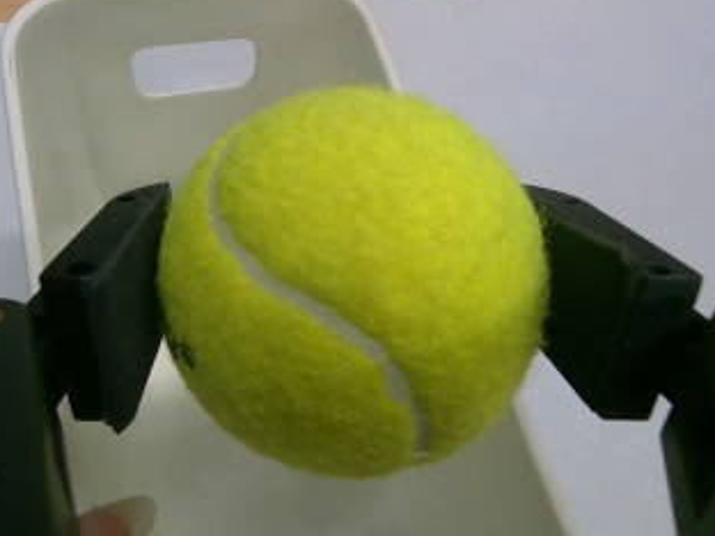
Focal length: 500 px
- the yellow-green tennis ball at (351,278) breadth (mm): 52
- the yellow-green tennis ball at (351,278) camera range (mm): 54
